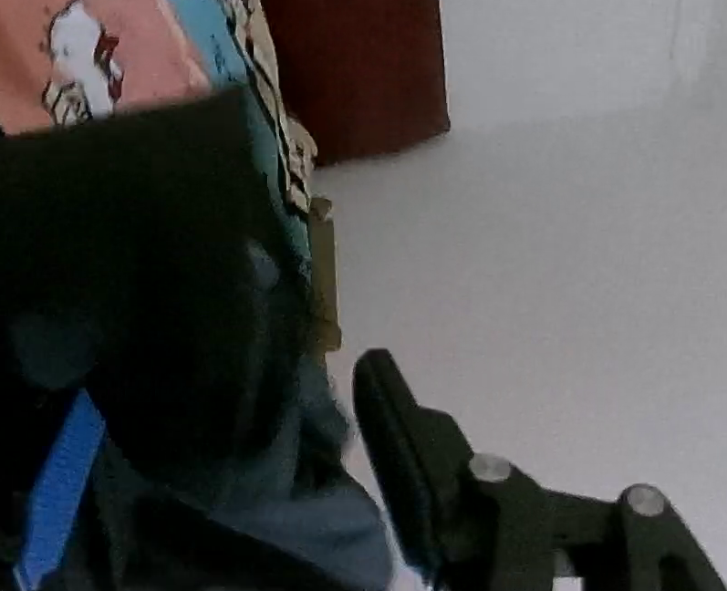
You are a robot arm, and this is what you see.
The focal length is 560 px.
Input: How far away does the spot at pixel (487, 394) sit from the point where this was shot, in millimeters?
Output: That's 1347 mm.
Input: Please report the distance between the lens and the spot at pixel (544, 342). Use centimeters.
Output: Estimated at 142.2 cm.
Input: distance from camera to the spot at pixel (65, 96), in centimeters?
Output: 38.2 cm.
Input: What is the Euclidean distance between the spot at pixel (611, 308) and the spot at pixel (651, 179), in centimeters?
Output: They're about 58.1 cm apart.
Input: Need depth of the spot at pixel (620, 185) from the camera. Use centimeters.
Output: Depth: 172.1 cm.
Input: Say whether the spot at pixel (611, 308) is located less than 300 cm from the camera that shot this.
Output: Yes
